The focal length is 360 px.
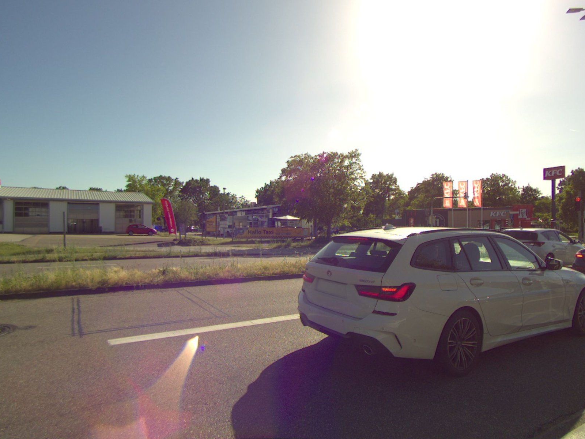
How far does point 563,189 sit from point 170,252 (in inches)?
2632

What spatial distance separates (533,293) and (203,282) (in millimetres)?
6617

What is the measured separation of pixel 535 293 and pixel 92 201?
5585 centimetres

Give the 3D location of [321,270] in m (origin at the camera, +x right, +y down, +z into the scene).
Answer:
(0.32, 0.53, 3.92)

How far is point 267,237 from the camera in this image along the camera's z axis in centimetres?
3477

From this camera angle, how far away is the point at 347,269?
11.8ft

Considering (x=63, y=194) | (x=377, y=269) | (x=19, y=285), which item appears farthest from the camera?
(x=63, y=194)

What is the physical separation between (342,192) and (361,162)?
3109 mm

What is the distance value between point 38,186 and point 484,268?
65.4m

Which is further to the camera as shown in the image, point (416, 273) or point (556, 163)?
point (556, 163)

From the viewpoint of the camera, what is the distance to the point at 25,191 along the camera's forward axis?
47359 mm

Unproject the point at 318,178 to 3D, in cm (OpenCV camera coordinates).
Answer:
(227, -351, 3208)

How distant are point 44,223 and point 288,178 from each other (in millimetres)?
35826

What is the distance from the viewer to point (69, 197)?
48.2 meters

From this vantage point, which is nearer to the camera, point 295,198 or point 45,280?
point 45,280

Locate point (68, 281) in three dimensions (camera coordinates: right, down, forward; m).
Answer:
(-4.71, 1.25, 7.38)

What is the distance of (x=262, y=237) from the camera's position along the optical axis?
3473 centimetres

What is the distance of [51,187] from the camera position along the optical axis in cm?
5449

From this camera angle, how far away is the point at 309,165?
30.7 meters

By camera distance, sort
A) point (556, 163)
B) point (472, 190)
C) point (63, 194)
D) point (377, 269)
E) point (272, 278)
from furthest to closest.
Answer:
1. point (556, 163)
2. point (472, 190)
3. point (63, 194)
4. point (272, 278)
5. point (377, 269)

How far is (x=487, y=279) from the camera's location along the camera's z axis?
157 inches

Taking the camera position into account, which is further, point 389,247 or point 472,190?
point 472,190

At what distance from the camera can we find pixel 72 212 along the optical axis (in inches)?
1931
